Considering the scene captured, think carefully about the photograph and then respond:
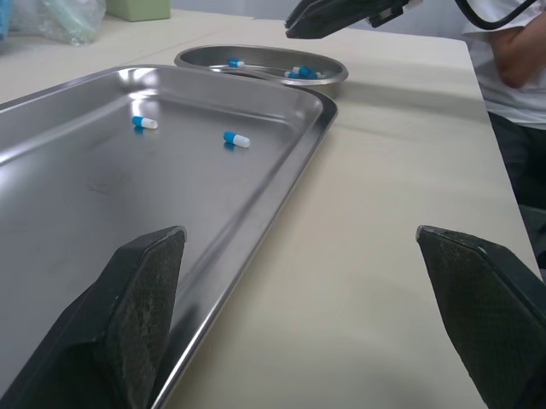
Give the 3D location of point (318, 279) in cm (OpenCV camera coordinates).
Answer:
(1.9, 3.3, 14.6)

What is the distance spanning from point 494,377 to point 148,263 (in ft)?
0.250

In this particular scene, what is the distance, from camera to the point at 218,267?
122mm

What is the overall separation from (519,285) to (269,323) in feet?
0.280

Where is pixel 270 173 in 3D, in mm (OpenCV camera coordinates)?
(-3, -19, 211)

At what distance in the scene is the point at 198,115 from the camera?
0.284 metres

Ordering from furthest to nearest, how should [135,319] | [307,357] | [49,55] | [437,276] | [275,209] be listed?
1. [49,55]
2. [275,209]
3. [307,357]
4. [437,276]
5. [135,319]

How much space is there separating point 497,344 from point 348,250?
0.094 metres

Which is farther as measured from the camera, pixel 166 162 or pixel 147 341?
pixel 166 162

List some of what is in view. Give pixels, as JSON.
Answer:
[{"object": "white sleeve", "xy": [485, 61]}]

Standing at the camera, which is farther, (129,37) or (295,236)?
(129,37)

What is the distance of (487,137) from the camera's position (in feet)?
0.885

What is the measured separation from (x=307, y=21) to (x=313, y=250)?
7.91 inches

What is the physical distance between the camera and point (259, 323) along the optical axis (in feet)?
0.417

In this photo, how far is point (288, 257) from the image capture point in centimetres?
15.5

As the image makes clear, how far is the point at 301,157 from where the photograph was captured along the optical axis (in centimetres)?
18.8

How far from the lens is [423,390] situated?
10.4 centimetres

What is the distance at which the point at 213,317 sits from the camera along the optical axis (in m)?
0.106
